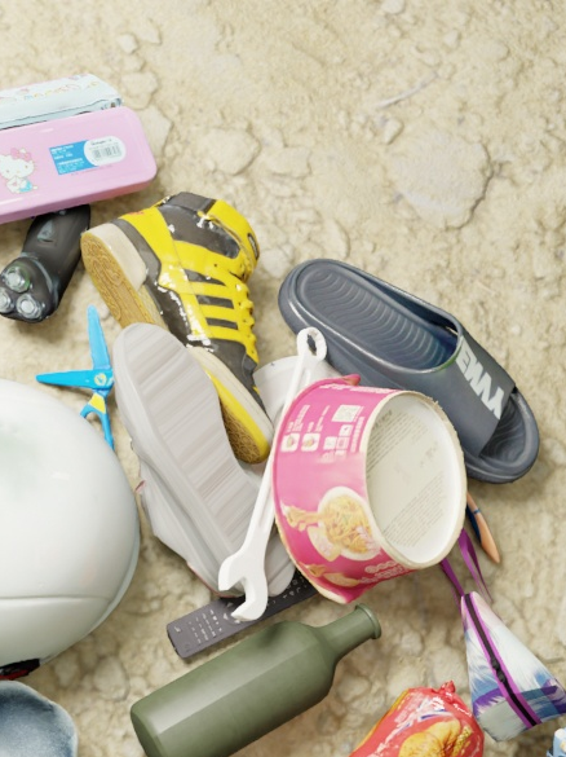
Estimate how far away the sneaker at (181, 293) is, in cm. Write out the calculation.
Edges: (114, 219), (263, 461)
Real size across the view ≈ 23.7 cm
Size in the image = √((263 − 114)² + (461 − 219)²) = 284 px
Focal length ≈ 1190 px
Depth = focal length × real size / size in the image = 1190 × 23.7 / 284 = 99.3 cm
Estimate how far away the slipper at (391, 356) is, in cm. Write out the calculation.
Edges: (294, 267), (535, 462)
Real size across the view ≈ 26.4 cm
Size in the image = √((535 − 294)² + (462 − 267)²) = 310 px
Depth = focal length × real size / size in the image = 1190 × 26.4 / 310 = 101.3 cm
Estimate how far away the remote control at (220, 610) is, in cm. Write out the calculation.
Edges: (171, 646), (305, 577)
Real size across the view ≈ 12.2 cm
Size in the image = √((305 − 171)² + (646 − 577)²) = 151 px
Depth = focal length × real size / size in the image = 1190 × 12.2 / 151 = 96.1 cm
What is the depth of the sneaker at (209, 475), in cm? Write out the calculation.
Edges: (135, 323), (238, 592)
Real size across the view ≈ 22.6 cm
Size in the image = √((238 − 135)² + (592 − 323)²) = 288 px
Depth = focal length × real size / size in the image = 1190 × 22.6 / 288 = 93.4 cm
